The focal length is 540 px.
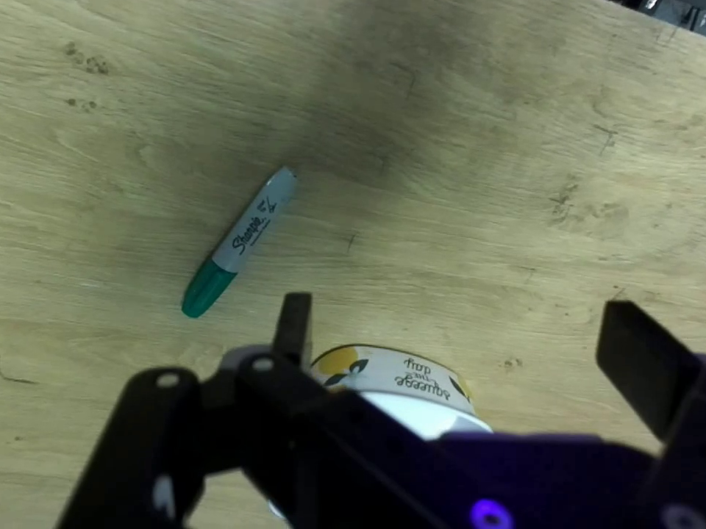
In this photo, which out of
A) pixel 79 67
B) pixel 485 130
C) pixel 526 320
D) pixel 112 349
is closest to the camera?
pixel 79 67

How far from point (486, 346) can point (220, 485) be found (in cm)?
29.0

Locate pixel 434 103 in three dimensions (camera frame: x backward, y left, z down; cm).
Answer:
(-35.3, -5.3, -10.5)

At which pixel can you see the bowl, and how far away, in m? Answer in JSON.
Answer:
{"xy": [412, 378], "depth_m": 0.443}

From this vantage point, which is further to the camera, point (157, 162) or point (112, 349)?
point (112, 349)

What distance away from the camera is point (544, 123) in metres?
0.372

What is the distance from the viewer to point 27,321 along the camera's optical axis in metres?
0.387

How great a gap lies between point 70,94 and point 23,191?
0.240ft

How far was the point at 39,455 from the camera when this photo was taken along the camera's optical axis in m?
0.464

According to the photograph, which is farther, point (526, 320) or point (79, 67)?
point (526, 320)

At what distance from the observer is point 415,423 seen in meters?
0.429

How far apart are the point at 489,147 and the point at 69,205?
11.22 inches

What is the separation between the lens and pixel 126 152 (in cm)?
34.1

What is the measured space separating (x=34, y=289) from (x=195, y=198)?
13.1 cm

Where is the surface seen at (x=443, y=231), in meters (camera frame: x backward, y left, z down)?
(-0.408, -0.068, -0.025)

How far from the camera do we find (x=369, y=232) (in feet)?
1.307

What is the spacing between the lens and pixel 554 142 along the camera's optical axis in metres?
0.382

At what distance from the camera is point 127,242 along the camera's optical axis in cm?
37.2
